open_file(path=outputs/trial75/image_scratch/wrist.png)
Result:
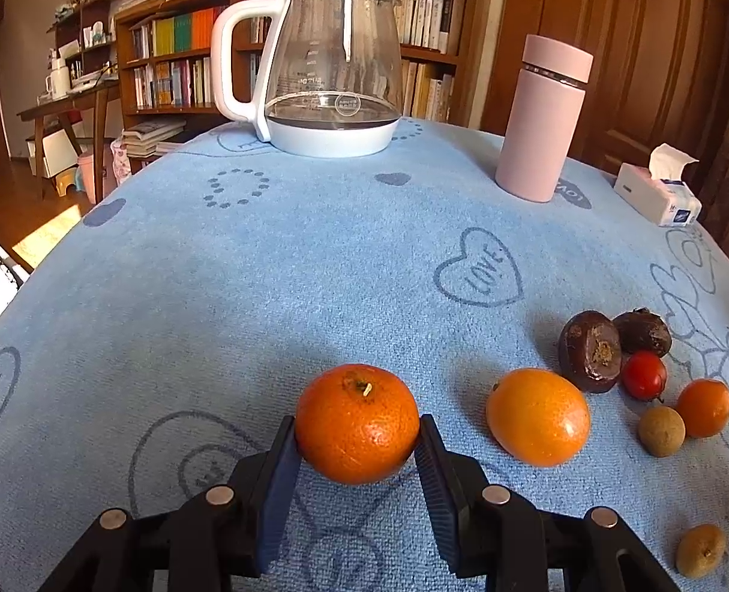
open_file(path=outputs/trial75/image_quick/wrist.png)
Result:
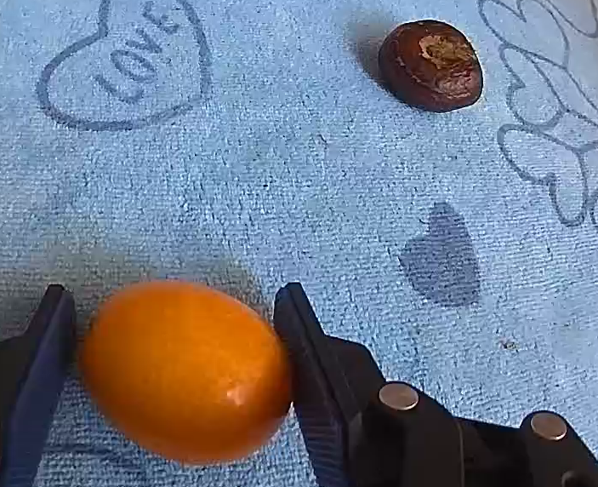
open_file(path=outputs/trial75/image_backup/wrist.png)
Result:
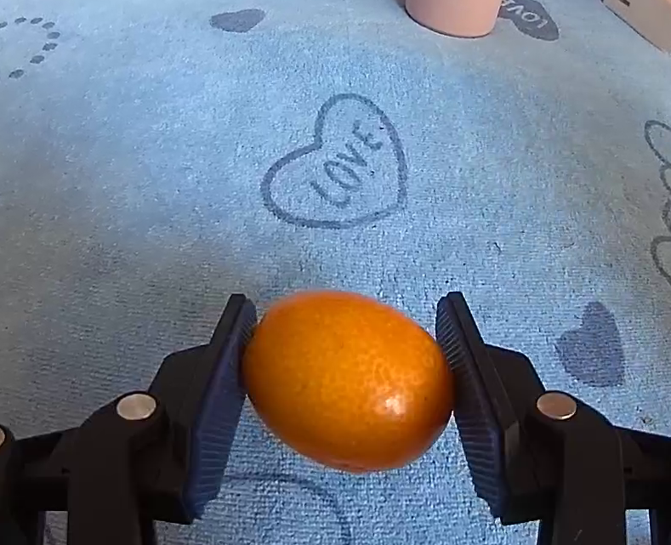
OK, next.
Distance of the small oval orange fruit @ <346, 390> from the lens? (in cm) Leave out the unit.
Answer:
9.3
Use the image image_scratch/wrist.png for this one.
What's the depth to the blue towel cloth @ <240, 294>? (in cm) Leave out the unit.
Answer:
18.2
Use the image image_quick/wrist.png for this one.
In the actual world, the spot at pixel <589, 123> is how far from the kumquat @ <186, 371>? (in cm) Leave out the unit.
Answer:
23.4
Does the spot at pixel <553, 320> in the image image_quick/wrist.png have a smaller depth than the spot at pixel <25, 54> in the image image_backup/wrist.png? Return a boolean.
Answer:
True
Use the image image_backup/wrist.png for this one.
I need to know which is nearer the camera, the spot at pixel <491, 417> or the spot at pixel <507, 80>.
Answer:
spot at pixel <491, 417>
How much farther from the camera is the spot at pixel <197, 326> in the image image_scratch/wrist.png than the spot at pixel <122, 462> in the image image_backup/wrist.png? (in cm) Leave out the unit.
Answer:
9.5
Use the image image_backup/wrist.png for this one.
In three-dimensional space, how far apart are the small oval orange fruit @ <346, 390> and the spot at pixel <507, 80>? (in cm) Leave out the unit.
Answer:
23.9
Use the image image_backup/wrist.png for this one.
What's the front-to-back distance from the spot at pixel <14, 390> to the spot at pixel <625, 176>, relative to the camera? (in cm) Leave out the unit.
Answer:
10.1
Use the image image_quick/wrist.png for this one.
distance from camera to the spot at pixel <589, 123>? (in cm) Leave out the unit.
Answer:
23.2
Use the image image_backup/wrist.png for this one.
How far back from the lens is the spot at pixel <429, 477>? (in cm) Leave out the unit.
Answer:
14.3
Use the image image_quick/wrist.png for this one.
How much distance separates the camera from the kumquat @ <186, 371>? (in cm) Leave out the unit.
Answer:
9.1
